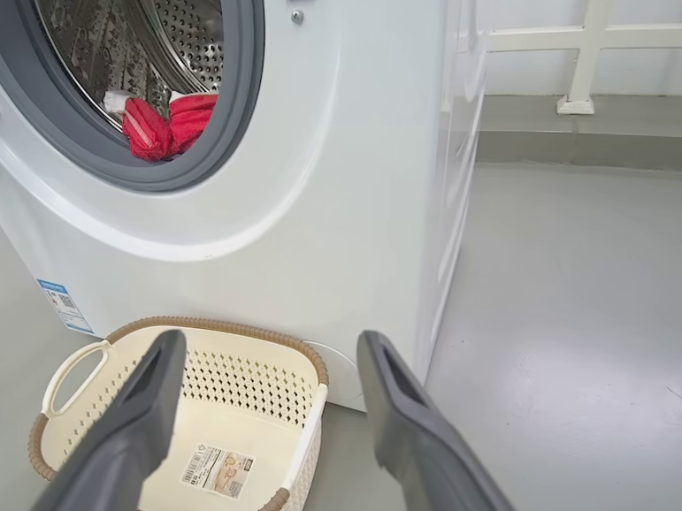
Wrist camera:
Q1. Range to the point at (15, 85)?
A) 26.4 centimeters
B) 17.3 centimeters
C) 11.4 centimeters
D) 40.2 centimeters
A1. D

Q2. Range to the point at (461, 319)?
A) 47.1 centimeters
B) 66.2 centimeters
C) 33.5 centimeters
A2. B

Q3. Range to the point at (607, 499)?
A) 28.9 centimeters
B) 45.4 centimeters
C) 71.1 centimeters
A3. B

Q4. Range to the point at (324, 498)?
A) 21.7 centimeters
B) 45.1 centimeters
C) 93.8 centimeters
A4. B

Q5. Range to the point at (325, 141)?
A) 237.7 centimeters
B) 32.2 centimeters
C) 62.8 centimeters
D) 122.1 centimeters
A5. B

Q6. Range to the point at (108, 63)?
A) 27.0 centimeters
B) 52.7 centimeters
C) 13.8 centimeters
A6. B

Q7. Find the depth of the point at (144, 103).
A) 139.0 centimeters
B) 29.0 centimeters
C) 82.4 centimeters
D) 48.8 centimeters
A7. D

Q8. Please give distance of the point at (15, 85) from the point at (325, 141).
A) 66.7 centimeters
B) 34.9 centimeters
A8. B

